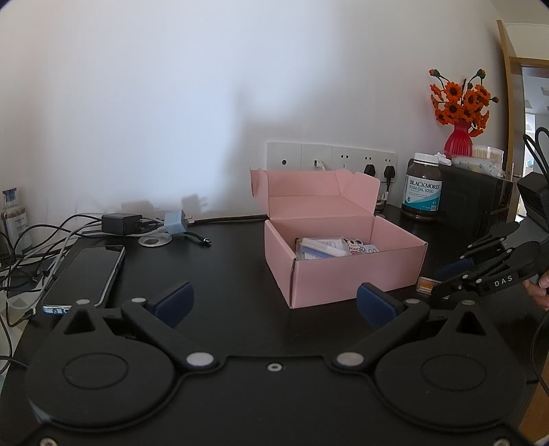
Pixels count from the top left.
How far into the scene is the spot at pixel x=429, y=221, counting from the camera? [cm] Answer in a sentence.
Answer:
From where the picture was taken, the spot at pixel x=429, y=221 is about 55.1 cm away.
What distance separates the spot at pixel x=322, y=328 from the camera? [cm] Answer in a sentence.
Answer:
Along the camera's viewing axis, the spot at pixel x=322, y=328 is 22.3 cm out.
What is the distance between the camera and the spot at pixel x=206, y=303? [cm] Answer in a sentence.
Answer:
Along the camera's viewing axis, the spot at pixel x=206, y=303 is 25.0 cm out.
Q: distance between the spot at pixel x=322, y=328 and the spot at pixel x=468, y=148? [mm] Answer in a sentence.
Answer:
In the real scene, the spot at pixel x=322, y=328 and the spot at pixel x=468, y=148 are separated by 778 mm, point to point.
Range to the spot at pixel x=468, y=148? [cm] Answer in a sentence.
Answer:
From where the picture was taken, the spot at pixel x=468, y=148 is about 62.2 cm away.
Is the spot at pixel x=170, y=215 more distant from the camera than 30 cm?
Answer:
yes
